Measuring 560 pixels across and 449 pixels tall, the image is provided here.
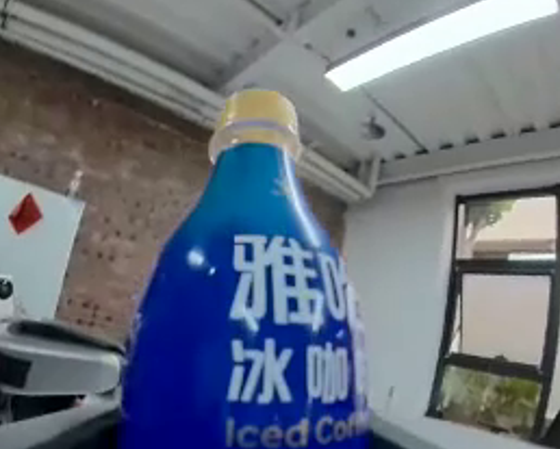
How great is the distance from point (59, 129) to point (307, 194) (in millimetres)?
2345

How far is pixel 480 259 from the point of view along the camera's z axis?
278.3cm

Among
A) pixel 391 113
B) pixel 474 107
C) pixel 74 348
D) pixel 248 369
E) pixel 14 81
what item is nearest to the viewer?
pixel 248 369

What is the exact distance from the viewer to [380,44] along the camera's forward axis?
152.0 centimetres

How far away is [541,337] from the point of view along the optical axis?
7.195 ft

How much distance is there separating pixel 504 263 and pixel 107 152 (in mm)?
3354

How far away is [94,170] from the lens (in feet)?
6.825

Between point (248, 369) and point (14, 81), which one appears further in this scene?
point (14, 81)

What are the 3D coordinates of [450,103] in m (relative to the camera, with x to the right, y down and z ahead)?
(1.316, -0.938, 2.343)

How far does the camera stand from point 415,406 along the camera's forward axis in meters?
2.578

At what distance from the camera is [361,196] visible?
134.18 inches

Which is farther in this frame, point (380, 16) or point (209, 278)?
point (380, 16)

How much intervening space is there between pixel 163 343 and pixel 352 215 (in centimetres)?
378.0

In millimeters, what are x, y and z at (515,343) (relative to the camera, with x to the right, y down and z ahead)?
(1979, 956, 2344)

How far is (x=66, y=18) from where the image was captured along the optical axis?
1961 mm

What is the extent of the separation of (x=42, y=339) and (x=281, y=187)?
0.678 ft

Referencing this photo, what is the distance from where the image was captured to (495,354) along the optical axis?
243.8 cm
